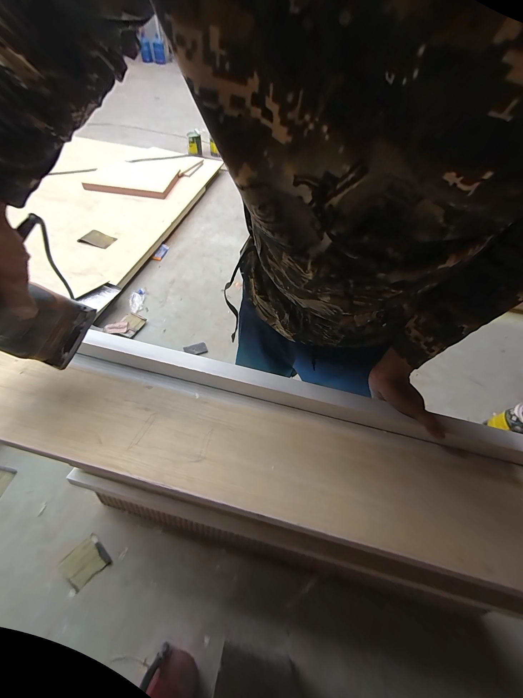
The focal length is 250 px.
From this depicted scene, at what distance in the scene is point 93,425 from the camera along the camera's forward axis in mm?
359

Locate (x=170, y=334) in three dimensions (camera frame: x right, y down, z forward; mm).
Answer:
(-489, -78, 1362)

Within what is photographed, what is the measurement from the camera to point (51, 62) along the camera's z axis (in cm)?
23.8

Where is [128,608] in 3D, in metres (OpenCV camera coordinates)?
(-0.388, 0.759, 0.739)

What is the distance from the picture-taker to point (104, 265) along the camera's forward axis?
1496mm

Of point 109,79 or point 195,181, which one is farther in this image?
point 195,181

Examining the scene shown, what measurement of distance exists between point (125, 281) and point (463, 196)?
5.359ft

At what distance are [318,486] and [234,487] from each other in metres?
0.109

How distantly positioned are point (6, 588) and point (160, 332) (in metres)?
1.026

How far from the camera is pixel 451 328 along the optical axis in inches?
14.34

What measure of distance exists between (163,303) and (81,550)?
1130mm

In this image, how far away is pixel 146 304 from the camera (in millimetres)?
1455

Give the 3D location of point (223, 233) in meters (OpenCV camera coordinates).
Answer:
(-0.291, -0.882, 1.933)

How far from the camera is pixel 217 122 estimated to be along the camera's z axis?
19.4 centimetres

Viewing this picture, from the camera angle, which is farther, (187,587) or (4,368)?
(187,587)

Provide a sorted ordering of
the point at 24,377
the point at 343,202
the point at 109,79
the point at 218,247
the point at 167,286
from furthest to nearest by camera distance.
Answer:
the point at 218,247, the point at 167,286, the point at 24,377, the point at 109,79, the point at 343,202

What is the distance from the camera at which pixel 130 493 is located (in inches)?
26.23

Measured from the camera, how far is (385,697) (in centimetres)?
65.4

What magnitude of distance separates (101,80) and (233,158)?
21.1 cm

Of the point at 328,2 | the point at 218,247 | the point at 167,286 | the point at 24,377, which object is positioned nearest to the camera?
the point at 328,2

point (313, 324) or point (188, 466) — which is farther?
point (313, 324)

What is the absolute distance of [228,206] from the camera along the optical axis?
2.119 m

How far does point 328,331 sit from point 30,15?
18.17 inches
